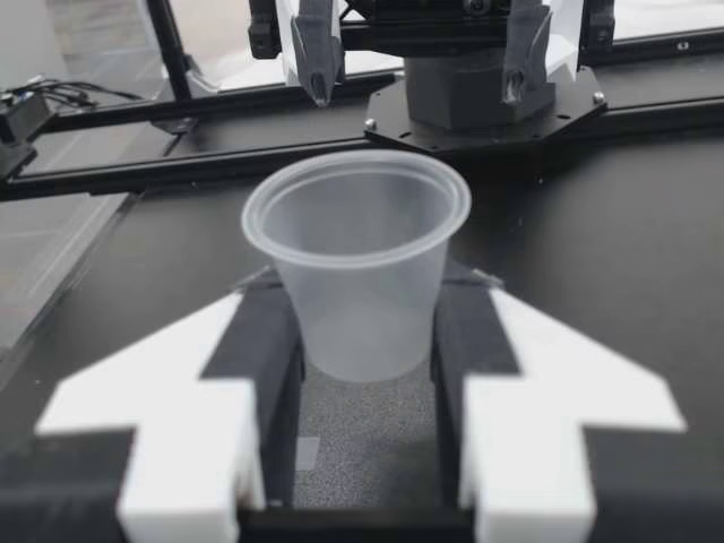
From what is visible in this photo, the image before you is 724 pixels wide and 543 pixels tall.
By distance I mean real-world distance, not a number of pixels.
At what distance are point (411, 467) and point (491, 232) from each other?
214 millimetres

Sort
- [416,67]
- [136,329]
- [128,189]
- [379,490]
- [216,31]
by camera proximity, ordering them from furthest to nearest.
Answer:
[216,31] > [128,189] > [416,67] > [136,329] > [379,490]

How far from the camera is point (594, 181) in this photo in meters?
0.530

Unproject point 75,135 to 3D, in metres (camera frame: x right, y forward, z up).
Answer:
(-0.340, 0.865, 0.176)

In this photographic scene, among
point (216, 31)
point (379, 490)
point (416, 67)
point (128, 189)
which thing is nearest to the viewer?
point (379, 490)

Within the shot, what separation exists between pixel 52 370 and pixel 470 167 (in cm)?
33.9

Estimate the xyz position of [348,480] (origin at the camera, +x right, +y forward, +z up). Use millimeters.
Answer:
(-4, 331, -91)

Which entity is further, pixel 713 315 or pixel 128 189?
pixel 128 189

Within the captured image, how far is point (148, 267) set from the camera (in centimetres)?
54.1

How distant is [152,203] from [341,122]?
20.5 cm

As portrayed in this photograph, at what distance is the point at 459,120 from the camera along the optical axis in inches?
22.67

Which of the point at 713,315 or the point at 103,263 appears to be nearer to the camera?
the point at 713,315

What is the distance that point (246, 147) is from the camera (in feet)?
2.331

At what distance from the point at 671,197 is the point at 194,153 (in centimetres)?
44.9

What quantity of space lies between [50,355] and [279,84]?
1.467ft

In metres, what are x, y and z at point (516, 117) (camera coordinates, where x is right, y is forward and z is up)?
(0.124, 0.567, 0.130)

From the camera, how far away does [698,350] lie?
1.194 ft

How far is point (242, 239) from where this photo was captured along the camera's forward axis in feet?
1.823

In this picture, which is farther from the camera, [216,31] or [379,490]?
[216,31]

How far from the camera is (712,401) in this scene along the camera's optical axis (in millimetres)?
335

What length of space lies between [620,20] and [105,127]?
0.610 m

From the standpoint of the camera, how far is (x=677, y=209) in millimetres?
480

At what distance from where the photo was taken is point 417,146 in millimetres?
574
